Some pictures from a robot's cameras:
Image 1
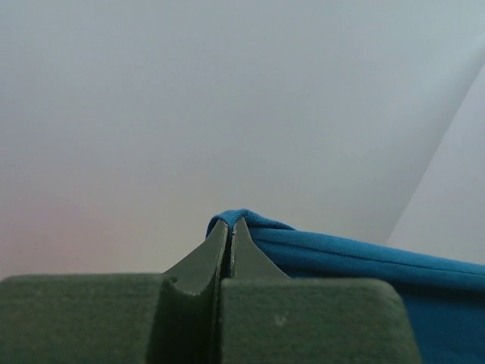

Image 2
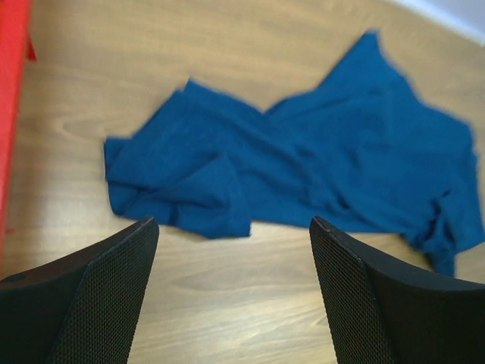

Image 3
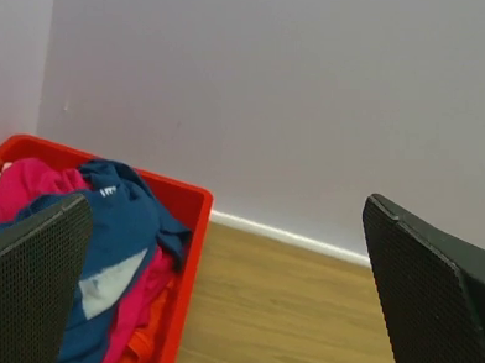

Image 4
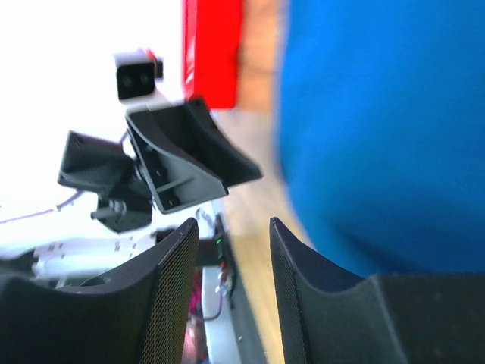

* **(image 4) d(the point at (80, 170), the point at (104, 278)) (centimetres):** 28
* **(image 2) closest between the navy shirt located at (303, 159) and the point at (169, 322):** point at (169, 322)
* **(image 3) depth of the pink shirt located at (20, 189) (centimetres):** 58
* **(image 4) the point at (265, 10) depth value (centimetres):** 36
